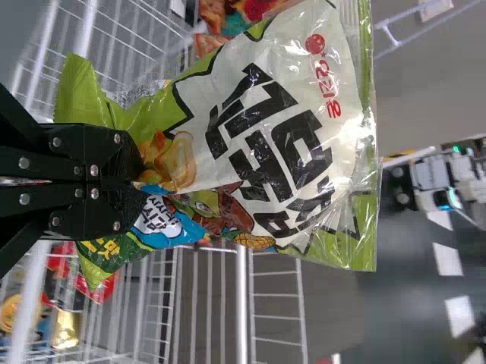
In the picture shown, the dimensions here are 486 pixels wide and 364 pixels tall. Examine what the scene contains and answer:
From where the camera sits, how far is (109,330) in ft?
1.862

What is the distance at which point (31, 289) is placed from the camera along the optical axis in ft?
0.811

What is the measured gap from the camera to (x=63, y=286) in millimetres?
545

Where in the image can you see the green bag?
(265, 144)

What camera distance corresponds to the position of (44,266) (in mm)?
262

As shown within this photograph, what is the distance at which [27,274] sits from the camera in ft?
0.819

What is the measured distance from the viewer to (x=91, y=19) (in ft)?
1.029

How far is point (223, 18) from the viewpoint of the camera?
0.474 metres

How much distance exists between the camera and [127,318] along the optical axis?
57.4 cm
